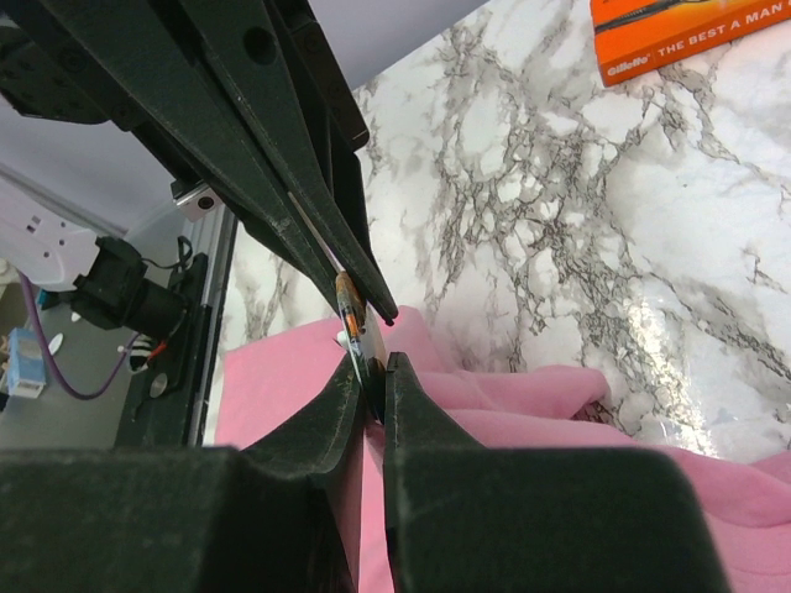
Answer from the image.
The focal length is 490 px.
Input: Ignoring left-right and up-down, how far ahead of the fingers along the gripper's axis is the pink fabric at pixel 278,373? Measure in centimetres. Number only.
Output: 16.5
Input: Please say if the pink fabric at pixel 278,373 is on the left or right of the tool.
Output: left
